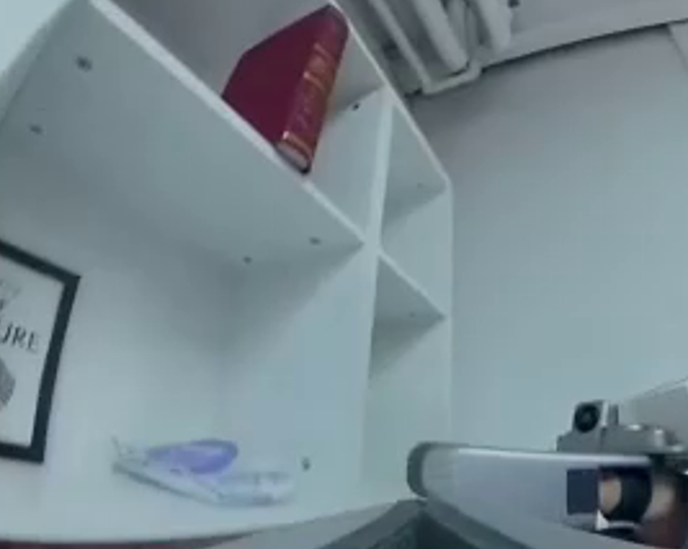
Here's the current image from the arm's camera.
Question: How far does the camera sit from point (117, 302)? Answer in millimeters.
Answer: 463

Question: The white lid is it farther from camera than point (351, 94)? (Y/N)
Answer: not found

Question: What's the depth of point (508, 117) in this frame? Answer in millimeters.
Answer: 1286

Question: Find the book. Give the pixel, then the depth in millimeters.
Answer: (289, 88), 430 mm

